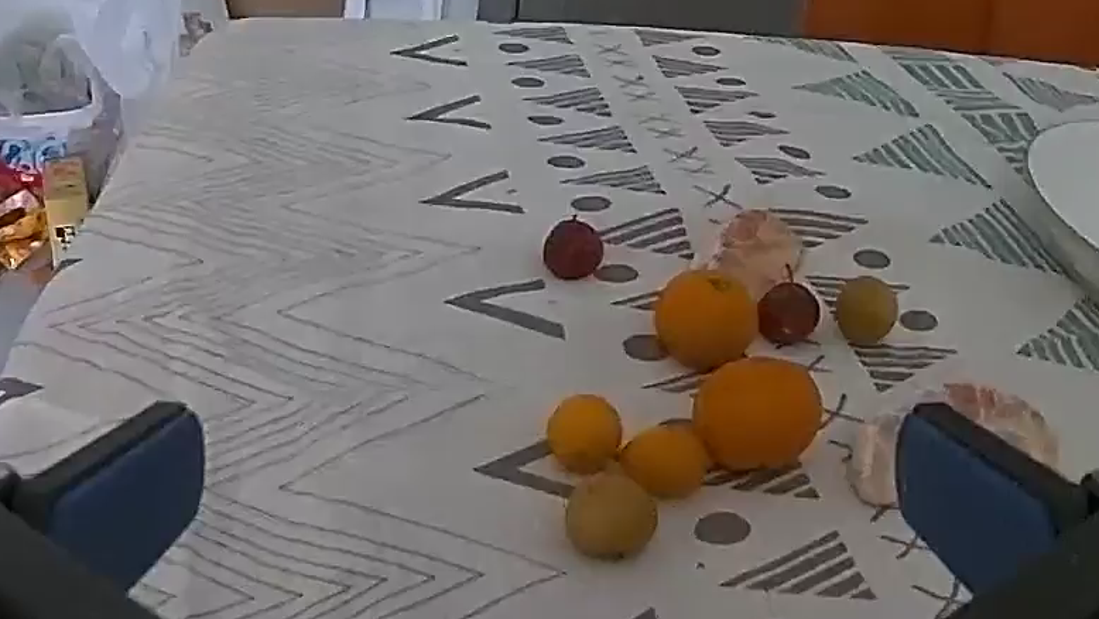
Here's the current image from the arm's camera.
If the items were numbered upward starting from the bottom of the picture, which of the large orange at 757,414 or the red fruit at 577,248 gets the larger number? the red fruit
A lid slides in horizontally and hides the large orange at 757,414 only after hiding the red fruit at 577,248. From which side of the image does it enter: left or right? left
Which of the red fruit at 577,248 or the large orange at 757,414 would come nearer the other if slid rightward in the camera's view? the red fruit
